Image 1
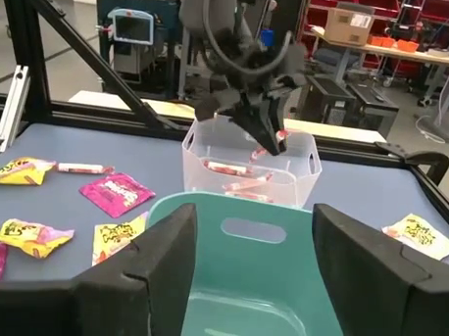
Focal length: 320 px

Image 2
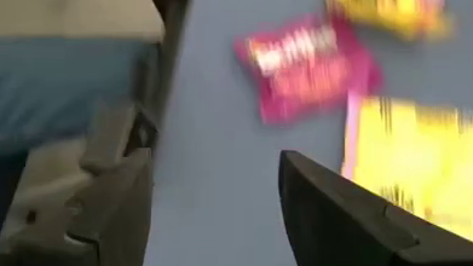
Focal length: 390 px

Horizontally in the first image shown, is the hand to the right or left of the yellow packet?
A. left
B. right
B.
